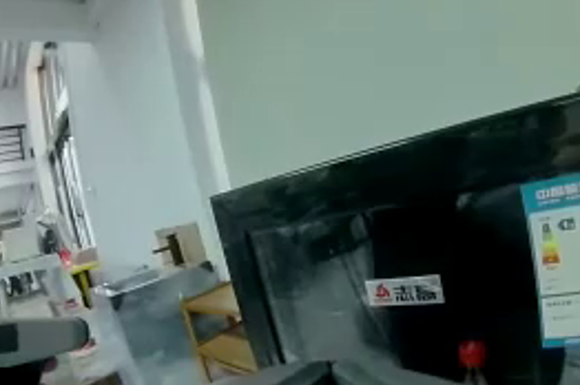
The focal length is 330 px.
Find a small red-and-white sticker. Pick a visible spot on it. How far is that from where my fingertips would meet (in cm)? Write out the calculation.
Where the fingertips would meet: at (313, 357), depth ≈ 10.7 cm
Small red-and-white sticker: at (408, 288), depth ≈ 23.4 cm
Forward = object depth - fingertip depth = 23.4 - 10.7 = 12.7 cm
Right of the fingertips ≈ 6.1 cm
Down from the fingertips ≈ 1.1 cm
Distance = √(forward² + right² + down²) = √(12.7² + 6.1² + 1.1²) = 14.1 cm
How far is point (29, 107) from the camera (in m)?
4.482
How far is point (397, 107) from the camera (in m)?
1.112
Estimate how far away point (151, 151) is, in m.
1.793
